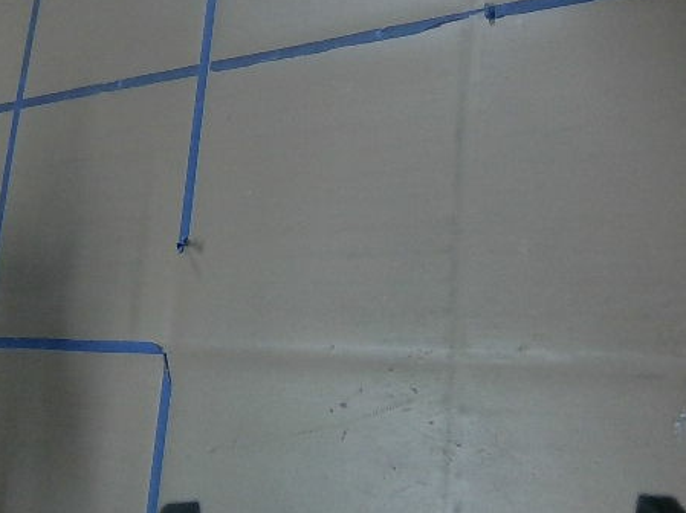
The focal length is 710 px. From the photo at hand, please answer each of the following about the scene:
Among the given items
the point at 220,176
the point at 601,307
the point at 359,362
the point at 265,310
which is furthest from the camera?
the point at 220,176

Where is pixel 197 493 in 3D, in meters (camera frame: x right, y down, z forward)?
(-0.107, 0.175, 0.527)

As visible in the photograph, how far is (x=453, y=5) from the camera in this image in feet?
1.659

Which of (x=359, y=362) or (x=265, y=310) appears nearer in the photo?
(x=359, y=362)

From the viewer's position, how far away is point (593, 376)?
410mm

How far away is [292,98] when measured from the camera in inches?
21.99

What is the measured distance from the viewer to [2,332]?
0.670m

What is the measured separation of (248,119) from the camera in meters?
0.576

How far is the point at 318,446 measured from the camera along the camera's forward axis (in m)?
0.486

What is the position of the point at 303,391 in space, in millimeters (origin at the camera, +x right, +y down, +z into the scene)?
(-28, 95, 501)

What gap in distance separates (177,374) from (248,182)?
0.526 feet

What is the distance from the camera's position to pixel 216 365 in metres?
0.542

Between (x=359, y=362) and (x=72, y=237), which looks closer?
(x=359, y=362)

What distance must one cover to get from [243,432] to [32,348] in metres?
0.246

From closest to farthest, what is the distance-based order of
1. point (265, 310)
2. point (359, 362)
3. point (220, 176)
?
1. point (359, 362)
2. point (265, 310)
3. point (220, 176)

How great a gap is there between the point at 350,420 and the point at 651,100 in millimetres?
279

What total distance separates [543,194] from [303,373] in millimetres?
205

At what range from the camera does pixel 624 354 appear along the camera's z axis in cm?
40.4

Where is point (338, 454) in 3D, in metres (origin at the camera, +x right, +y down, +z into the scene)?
(-0.003, 0.133, 0.478)

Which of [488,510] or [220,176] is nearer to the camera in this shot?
[488,510]

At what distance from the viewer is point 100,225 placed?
0.634 meters

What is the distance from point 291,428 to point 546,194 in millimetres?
236

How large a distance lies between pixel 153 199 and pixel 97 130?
10.8cm
